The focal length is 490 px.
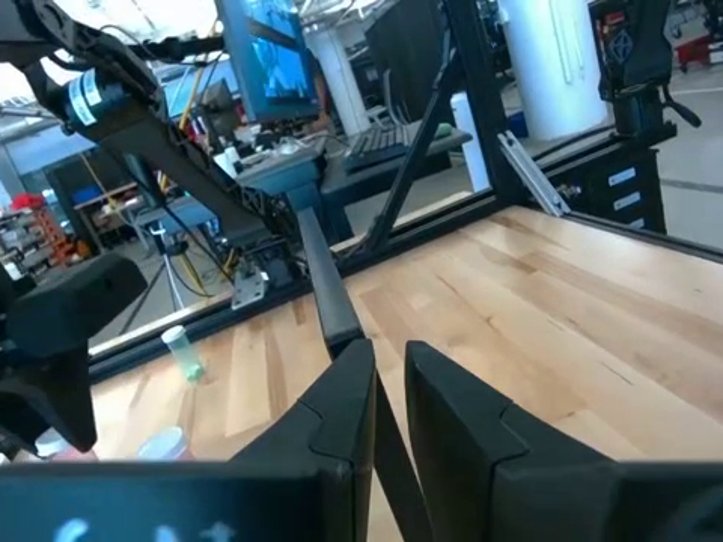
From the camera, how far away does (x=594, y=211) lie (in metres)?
0.745

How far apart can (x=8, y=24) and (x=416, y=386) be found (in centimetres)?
40.1

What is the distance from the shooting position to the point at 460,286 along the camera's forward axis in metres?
0.540

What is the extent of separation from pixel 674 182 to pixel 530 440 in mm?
3213

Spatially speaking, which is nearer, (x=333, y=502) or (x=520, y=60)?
(x=333, y=502)

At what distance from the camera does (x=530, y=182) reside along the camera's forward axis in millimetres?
662

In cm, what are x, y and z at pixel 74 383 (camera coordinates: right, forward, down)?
(-16.9, 28.0, 6.6)

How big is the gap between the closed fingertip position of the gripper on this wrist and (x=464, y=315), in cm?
38.4

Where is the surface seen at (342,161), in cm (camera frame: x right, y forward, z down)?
(-4.5, 116.6, -26.0)

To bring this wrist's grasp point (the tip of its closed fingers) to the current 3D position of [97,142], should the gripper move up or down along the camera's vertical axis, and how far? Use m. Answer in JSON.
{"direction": "up", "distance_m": 0.144}

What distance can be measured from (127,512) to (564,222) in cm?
63.7

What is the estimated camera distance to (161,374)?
23.99 inches

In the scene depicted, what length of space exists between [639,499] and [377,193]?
1056 mm

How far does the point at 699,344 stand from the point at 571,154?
51.3cm

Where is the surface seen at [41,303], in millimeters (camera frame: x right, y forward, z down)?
(-151, 223, 15)

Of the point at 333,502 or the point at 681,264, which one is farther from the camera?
the point at 681,264

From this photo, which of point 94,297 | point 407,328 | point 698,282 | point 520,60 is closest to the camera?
point 94,297

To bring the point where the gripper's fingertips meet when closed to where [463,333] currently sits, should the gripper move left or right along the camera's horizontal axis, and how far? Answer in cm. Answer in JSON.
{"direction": "right", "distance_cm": 8.7}

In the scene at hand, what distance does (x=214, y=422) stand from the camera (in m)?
0.464

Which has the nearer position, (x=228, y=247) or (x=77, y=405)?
(x=77, y=405)

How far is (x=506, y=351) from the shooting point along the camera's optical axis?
0.403m

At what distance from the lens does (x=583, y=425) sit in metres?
0.306

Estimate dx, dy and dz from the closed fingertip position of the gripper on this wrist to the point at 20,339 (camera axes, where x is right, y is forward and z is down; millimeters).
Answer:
(-174, 122, 13)

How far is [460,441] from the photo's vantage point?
0.218 feet

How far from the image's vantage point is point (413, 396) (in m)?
0.090

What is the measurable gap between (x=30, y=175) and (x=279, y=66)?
153.64 inches

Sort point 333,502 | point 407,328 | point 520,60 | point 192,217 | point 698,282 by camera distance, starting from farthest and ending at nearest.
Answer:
point 520,60
point 192,217
point 407,328
point 698,282
point 333,502
